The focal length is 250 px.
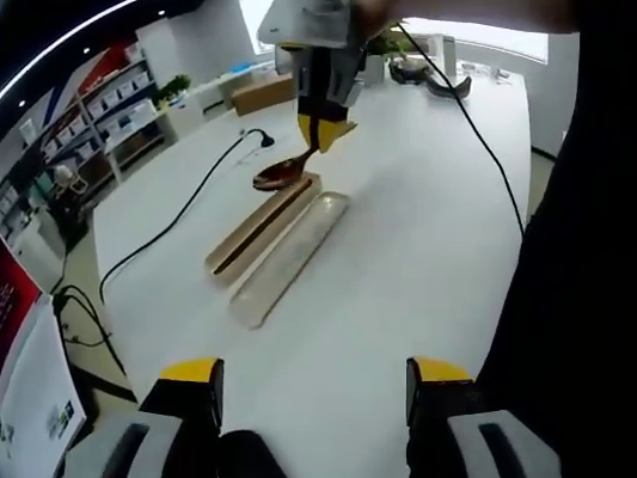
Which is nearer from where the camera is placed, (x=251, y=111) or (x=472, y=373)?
(x=472, y=373)

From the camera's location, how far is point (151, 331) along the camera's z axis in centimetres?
29.9

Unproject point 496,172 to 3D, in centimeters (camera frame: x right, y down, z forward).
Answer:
(33.7, -12.8, 38.1)

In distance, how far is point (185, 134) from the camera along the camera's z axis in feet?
8.249

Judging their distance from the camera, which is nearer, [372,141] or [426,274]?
[426,274]

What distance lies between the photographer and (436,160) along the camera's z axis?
434 millimetres

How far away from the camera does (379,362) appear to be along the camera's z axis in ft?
0.735

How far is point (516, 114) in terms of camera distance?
1.856 ft

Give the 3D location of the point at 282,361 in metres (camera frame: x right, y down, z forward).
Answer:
(-0.039, 0.130, 0.245)

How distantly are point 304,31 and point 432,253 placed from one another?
0.923 feet

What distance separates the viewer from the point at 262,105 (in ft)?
2.959

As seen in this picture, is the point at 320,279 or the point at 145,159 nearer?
the point at 320,279

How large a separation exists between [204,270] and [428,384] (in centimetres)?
35.7

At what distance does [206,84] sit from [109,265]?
344.9cm

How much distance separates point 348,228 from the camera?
35.8cm

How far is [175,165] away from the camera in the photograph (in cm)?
72.3

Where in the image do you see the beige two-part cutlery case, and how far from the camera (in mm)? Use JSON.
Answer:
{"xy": [270, 233], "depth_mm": 370}

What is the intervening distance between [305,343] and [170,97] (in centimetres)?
357.4
